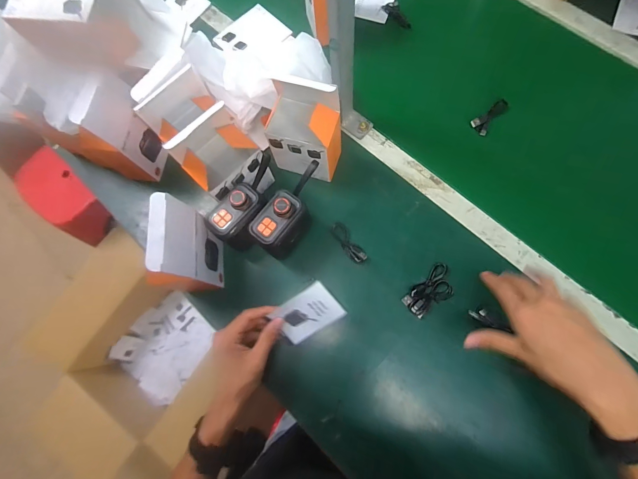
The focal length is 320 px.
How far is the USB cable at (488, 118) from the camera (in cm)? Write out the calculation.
Edge pixels: (505, 100), (475, 131)
Real span ≈ 7.7 cm
Apparent span = √((505 − 475)² + (131 − 100)²) = 43 px
Depth = focal length × real span / apparent span = 320 × 7.7 / 43 = 57.3 cm
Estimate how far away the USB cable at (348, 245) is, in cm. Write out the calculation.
Edge pixels: (333, 223), (363, 263)
Real span ≈ 8.1 cm
Apparent span = √((363 − 333)² + (263 − 223)²) = 50 px
Depth = focal length × real span / apparent span = 320 × 8.1 / 50 = 51.8 cm
